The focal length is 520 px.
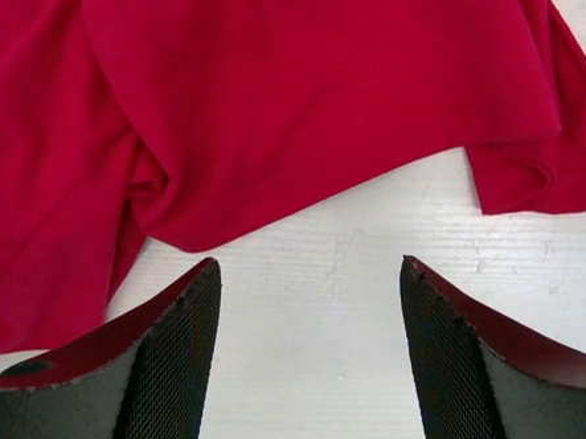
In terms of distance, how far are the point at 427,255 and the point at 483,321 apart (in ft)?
0.56

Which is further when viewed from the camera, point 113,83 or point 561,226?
point 561,226

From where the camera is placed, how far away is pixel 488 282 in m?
0.27

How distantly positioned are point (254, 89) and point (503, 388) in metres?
0.21

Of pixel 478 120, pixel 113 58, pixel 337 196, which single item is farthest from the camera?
pixel 337 196

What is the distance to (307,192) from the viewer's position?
262 millimetres

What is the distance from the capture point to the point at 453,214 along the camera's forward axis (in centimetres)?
26.2

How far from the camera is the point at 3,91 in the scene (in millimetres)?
233

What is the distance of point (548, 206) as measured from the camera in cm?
25.1

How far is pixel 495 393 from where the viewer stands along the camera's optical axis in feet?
0.24

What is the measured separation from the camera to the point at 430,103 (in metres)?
0.25

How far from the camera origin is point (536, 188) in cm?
24.9

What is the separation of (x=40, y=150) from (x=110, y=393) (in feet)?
0.66

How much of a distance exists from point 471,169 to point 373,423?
15.0 centimetres

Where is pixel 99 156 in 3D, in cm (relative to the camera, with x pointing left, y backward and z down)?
(8.9, -24.4, -2.9)

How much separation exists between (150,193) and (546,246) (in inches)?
7.81

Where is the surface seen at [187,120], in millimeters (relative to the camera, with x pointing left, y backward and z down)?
(50, -246, -47)

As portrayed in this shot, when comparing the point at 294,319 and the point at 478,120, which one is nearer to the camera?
the point at 478,120

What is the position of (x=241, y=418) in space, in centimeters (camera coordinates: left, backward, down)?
(2.9, -30.2, 11.3)

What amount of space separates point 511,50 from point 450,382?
18.5 cm

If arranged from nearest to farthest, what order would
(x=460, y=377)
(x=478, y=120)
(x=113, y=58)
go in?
(x=460, y=377), (x=113, y=58), (x=478, y=120)

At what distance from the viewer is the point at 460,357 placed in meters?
0.09

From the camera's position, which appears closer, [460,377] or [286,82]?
[460,377]
